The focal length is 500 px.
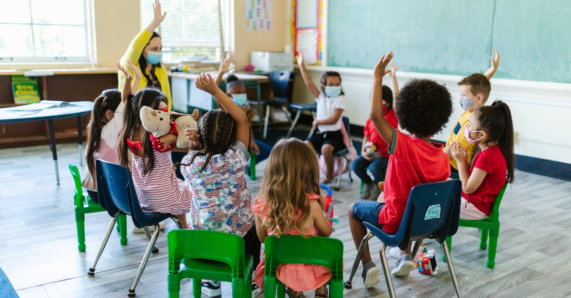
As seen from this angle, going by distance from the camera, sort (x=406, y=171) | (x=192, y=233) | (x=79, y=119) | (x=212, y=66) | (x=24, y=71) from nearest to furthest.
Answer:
1. (x=192, y=233)
2. (x=406, y=171)
3. (x=79, y=119)
4. (x=24, y=71)
5. (x=212, y=66)

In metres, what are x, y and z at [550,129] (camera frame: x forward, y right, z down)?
(4.40, 2.33, -0.17)

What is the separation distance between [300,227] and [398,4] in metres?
4.37

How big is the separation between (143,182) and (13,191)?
2.01 metres

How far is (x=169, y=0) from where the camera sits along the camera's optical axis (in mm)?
6336

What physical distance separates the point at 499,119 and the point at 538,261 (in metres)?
0.85

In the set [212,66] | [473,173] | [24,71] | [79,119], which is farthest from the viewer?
[212,66]

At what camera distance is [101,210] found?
8.25 feet

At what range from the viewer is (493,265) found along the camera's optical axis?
8.45 ft

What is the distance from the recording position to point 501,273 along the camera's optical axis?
2.51 meters

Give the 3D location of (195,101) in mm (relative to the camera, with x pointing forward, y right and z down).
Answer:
(5539, -995, -525)

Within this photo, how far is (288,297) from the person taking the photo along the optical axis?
2.06 meters

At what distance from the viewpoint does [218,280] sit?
177 cm

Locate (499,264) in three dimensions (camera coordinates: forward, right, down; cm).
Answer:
(262, 112, 61)

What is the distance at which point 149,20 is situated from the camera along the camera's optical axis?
246 inches

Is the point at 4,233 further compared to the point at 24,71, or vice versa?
the point at 24,71

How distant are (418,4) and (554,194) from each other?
8.03 feet

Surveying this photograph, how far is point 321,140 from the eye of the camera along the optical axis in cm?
398

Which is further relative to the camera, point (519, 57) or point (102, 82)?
point (102, 82)

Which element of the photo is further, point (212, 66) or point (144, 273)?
point (212, 66)

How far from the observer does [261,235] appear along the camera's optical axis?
187 centimetres

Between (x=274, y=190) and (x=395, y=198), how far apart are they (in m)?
0.58

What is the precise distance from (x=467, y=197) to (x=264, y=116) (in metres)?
4.61
